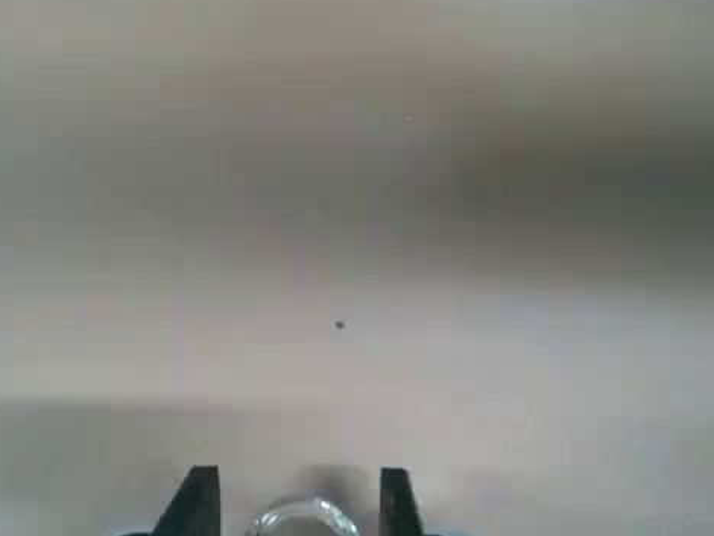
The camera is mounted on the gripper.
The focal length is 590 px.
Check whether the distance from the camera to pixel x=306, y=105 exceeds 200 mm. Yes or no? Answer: yes
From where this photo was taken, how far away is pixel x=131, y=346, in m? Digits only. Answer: 0.21
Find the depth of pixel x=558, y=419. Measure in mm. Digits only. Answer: 200
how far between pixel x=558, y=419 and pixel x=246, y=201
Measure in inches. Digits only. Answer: 6
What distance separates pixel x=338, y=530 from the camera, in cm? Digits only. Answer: 16
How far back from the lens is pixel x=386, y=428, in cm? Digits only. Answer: 20
